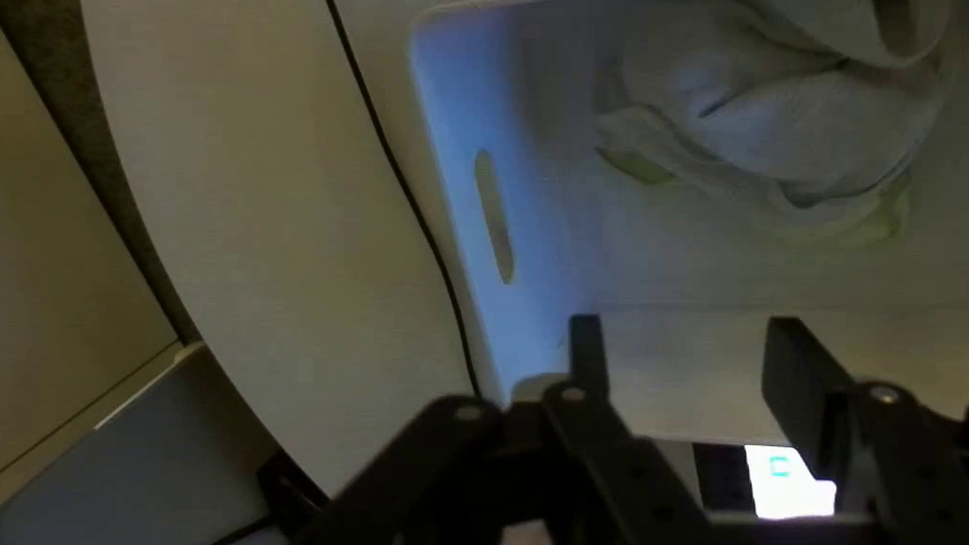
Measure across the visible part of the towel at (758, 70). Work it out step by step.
Physical size ≈ 19.3 cm
Edges: (634, 29), (929, 128)
Size in pixels = sqrt((929 - 634)^2 + (128 - 29)^2) = 311 px
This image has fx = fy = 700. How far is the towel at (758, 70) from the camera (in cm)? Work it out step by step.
Distance from the camera = focal length * physical size / size in pixels = 700 * 19.3 / 311 = 43.4 cm
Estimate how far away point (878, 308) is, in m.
0.539
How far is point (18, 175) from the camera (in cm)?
154.4
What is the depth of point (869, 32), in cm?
38.8
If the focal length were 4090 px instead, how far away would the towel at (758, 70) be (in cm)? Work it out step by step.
Distance from the camera = focal length * physical size / size in pixels = 4090 * 19.3 / 311 = 253.8 cm
